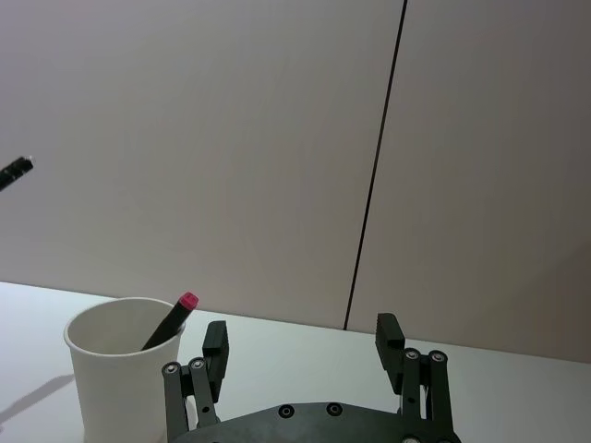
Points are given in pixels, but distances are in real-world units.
Between pixel column 149, row 125 and pixel column 361, row 302, the distance is 37.8 cm.
The photo places pixel column 149, row 125 at a depth of 47.2 cm.
Along the camera's viewing axis, pixel column 344, row 247 is 50.5 cm out.
The vector from pixel column 344, row 247 to pixel column 264, row 159 has a length of 16.3 cm.
Looking through the camera, pixel column 361, row 302 is about 52.6 cm away.
Of pixel column 267, row 306 and pixel column 235, row 28, the shallower in depth is pixel column 235, row 28.
